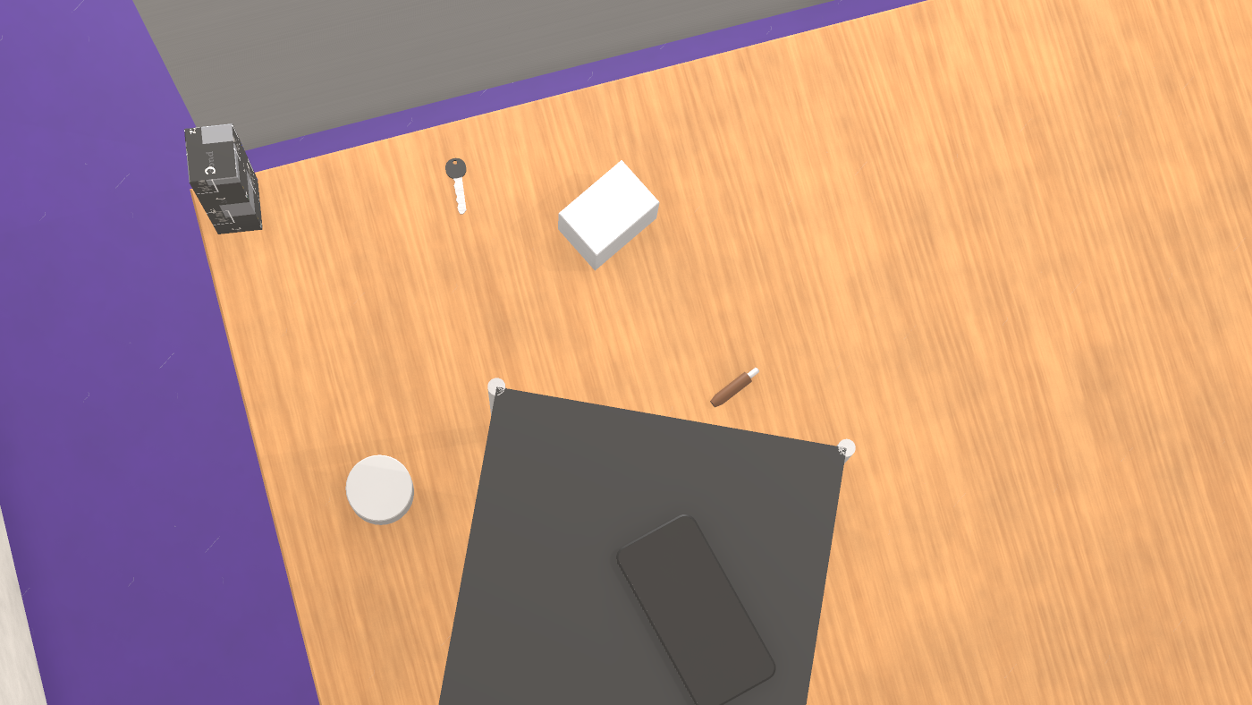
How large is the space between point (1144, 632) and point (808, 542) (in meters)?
0.409

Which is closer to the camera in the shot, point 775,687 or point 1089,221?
point 775,687

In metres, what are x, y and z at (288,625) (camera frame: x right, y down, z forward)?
(-0.375, 0.304, 2.852)

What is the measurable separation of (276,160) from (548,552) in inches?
41.63

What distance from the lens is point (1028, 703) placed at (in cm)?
225.3

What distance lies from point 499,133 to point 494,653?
21.32 inches

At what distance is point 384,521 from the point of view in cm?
223.3

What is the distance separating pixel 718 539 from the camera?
202.2cm

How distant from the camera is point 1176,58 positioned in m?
2.360

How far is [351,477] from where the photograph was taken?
2234mm

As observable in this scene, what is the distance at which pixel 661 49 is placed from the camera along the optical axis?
298.2cm

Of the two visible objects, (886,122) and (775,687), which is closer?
(775,687)

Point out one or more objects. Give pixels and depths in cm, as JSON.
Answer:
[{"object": "cylinder", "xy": [379, 489], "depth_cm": 223.3}, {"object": "key", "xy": [457, 176], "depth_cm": 231.5}]

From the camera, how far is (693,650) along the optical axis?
1998mm

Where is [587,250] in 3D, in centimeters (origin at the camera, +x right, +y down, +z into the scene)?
(-3.3, -9.0, 225.9)

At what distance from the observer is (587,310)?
7.547 feet

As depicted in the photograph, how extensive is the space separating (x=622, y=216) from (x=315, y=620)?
0.445 meters

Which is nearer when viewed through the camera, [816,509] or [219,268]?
[816,509]
